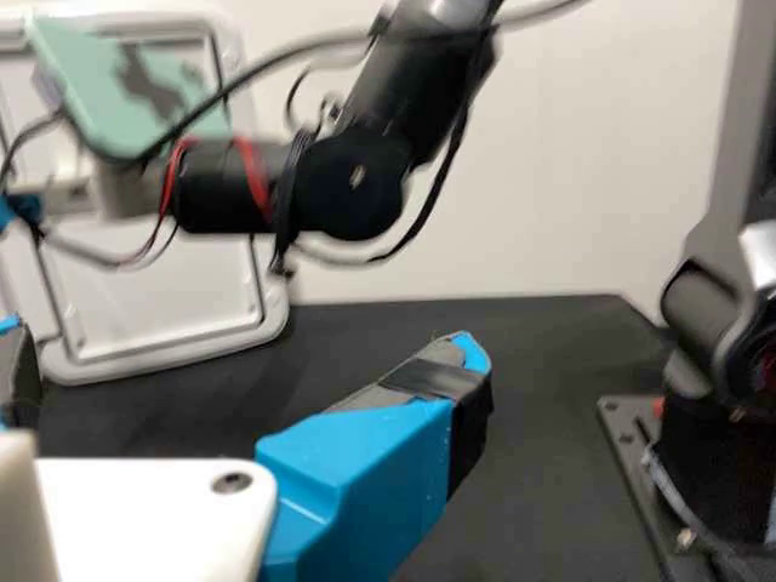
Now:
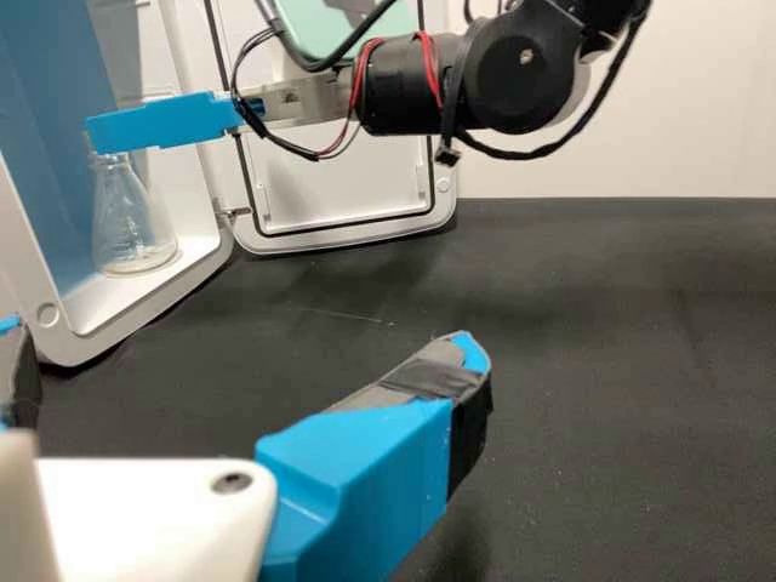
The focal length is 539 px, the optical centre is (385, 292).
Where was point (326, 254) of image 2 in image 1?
[151, 376]
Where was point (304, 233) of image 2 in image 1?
[124, 357]
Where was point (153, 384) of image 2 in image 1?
out of view
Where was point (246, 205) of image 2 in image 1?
[54, 334]
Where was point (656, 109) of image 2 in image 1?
[465, 221]
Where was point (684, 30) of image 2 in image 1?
[477, 155]
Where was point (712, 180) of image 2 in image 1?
[521, 280]
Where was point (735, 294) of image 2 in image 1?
[524, 397]
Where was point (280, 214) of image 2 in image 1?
[96, 338]
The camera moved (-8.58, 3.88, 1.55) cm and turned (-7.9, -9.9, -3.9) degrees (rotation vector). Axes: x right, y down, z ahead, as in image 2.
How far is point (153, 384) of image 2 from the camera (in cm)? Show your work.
Same point in image 1: out of view, so can't triangulate
Depth ≈ 42.2 cm
